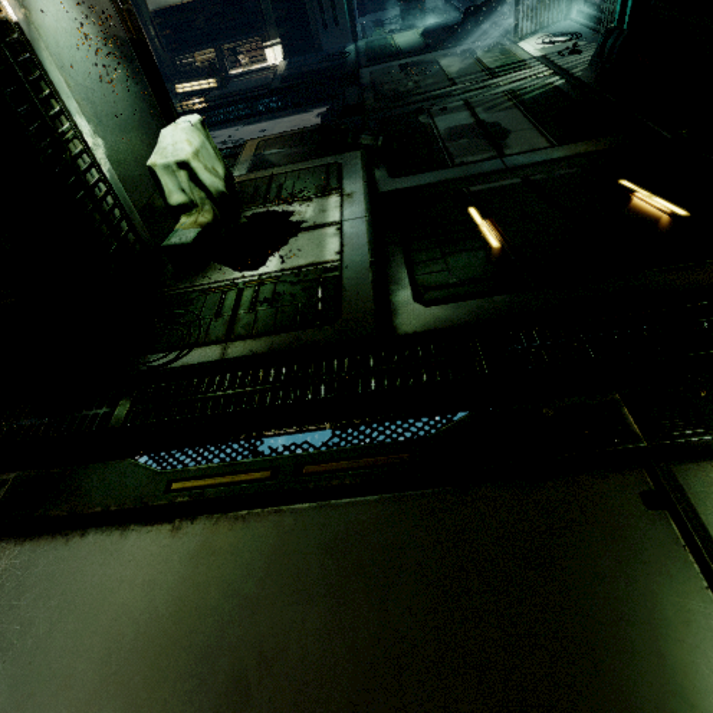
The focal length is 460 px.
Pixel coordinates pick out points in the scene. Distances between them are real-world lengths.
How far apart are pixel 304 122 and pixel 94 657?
11744mm

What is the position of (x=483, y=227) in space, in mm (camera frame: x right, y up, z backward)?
(1241, 1271, -4476)

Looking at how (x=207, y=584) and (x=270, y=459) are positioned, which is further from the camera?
(x=270, y=459)

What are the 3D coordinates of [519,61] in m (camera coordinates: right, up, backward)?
(3.32, 6.05, -9.18)

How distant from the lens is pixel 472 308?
333 cm

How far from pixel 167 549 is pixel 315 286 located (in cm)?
219

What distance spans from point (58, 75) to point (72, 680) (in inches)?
160

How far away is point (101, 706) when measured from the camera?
1953mm

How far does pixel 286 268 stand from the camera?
405 cm

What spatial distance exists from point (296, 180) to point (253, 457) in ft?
12.4

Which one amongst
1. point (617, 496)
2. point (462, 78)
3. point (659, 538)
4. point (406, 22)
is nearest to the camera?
point (659, 538)

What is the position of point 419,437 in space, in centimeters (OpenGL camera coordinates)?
(34, -43, -252)

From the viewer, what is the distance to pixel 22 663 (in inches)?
83.8

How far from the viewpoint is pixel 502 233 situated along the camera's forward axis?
14.0ft

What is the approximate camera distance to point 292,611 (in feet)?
6.79

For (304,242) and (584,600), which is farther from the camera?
(304,242)

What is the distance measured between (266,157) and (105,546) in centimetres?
716

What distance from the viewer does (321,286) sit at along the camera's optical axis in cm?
377

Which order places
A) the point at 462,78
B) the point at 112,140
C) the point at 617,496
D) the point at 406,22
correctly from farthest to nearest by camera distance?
1. the point at 406,22
2. the point at 462,78
3. the point at 112,140
4. the point at 617,496

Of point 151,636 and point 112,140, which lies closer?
point 151,636

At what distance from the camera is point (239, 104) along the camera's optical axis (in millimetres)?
11649

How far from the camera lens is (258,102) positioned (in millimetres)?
11595

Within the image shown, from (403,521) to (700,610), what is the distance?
3.88ft
